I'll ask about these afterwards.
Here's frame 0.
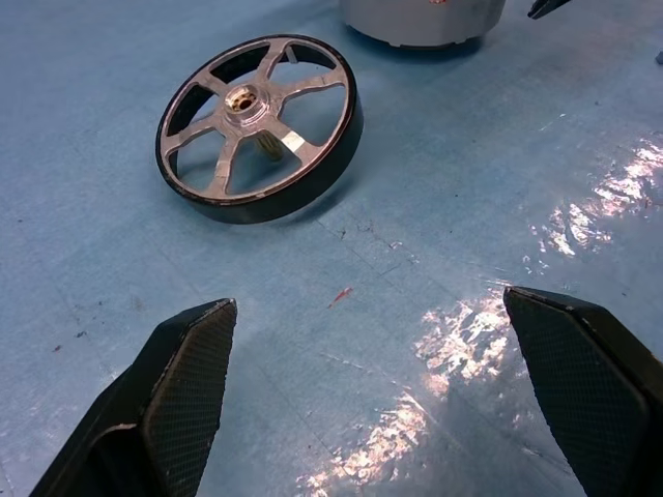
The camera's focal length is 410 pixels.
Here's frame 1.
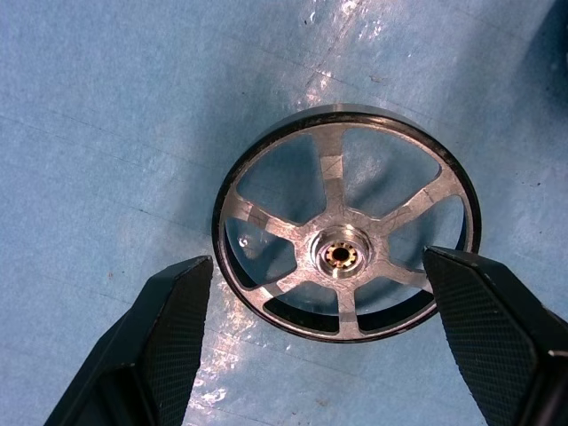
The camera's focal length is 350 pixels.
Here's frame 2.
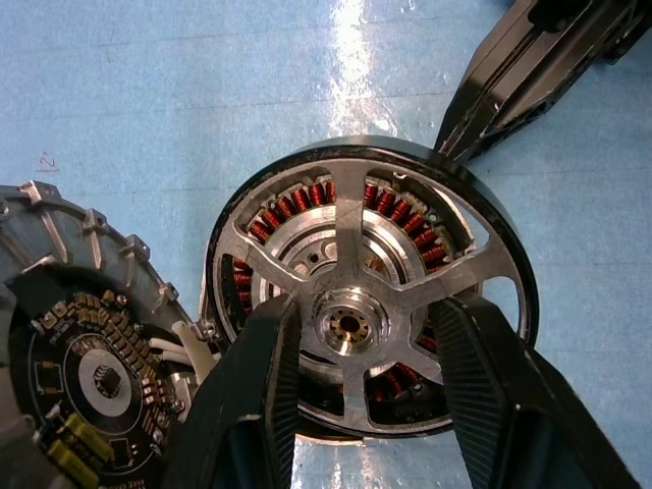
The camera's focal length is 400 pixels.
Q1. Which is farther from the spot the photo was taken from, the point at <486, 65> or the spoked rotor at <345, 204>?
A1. The point at <486, 65>

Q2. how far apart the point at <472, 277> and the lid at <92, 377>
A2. 3.5 inches

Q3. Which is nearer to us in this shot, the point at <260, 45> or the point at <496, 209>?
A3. The point at <496, 209>

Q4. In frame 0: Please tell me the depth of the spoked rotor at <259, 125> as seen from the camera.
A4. 5.6 inches

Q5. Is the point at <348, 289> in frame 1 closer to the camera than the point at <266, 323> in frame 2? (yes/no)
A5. No

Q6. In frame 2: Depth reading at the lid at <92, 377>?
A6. 3.5 inches

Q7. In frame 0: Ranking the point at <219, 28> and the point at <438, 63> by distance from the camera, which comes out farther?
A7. The point at <219, 28>

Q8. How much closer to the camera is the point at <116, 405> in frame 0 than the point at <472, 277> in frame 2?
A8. 1.2 inches

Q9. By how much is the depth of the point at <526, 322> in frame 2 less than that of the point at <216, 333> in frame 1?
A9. 2.1 inches

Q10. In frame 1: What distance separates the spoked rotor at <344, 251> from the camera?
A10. 4.5 inches

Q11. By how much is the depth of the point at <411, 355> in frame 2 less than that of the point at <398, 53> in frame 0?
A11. 3.8 inches

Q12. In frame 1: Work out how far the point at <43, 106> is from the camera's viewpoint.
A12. 4.6 inches

